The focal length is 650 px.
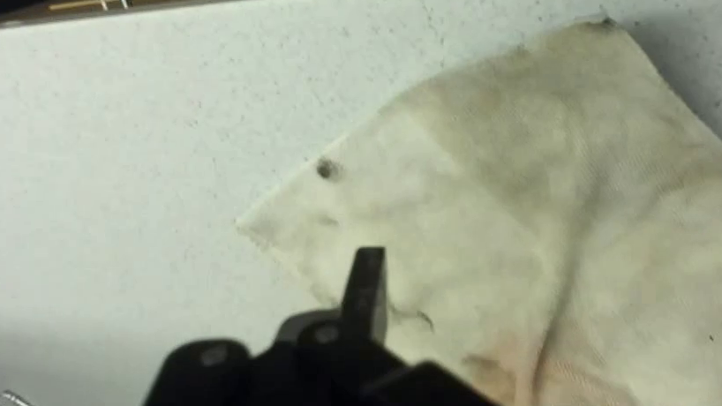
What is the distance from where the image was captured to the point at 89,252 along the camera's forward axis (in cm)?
53.1

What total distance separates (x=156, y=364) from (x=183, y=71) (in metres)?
0.281

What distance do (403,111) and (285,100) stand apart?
0.075 meters

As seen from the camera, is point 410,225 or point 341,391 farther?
point 410,225

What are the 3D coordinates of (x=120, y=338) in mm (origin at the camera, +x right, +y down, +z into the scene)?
(-199, 113, 573)

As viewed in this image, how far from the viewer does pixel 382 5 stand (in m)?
0.335

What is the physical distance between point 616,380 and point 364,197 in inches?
7.71

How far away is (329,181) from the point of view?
0.403 metres

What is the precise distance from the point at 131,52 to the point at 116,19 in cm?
2.0

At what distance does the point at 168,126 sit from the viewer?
0.434m

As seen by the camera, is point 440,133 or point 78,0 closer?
point 440,133

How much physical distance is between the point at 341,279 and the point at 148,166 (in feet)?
0.498

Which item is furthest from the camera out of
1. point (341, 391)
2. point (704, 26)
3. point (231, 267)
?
point (231, 267)

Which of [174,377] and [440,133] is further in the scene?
[440,133]

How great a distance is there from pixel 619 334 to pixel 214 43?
0.972ft

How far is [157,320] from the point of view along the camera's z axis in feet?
1.779

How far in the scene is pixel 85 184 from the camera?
492 millimetres

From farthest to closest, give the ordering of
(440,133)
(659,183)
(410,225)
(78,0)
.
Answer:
1. (78,0)
2. (410,225)
3. (440,133)
4. (659,183)

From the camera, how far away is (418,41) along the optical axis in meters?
0.337

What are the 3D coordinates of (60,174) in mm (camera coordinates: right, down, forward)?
(-216, -21, 497)

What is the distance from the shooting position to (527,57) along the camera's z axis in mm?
314

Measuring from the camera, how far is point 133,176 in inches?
18.49

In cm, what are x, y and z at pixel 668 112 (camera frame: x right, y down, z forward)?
(14.9, -4.4, 29.9)
